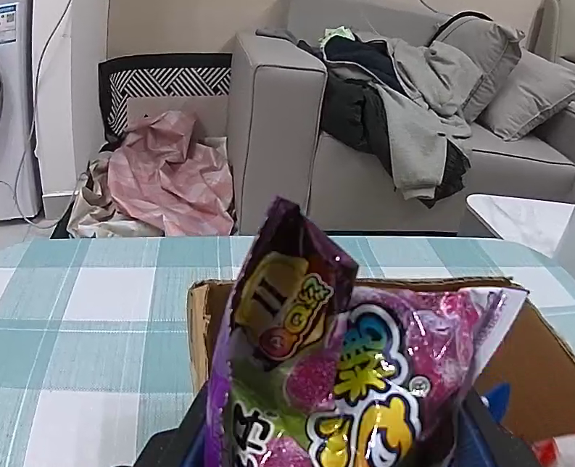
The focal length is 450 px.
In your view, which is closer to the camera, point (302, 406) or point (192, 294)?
point (302, 406)

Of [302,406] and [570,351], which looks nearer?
[302,406]

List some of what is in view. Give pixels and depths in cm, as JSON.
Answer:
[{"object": "teal-and-white checked cloth", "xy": [11, 373], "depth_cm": 28.4}, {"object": "purple snack bag", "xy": [333, 402], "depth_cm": 8.7}, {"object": "grey sofa", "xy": [514, 165], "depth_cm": 133.8}, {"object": "open cardboard box", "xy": [569, 373], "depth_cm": 20.3}]

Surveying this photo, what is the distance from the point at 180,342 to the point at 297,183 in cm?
93.8

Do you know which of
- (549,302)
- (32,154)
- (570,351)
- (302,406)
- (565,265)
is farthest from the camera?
(32,154)

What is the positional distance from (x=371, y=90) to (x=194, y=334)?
3.830 feet

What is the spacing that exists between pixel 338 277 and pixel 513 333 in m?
0.221

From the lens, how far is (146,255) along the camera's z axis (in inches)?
17.23

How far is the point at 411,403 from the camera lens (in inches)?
3.40

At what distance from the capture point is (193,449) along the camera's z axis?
0.277 feet

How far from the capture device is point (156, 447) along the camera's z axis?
8.5 centimetres

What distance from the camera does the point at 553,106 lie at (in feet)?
4.718

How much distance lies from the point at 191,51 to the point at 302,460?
1862mm

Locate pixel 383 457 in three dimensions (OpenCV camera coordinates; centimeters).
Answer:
(1.9, 4.5, 8.1)

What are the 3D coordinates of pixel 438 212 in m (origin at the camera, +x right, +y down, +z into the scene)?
(0.453, -0.068, 1.298)

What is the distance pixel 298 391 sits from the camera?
3.46 inches

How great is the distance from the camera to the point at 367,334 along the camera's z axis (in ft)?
0.308

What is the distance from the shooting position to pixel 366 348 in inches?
3.65
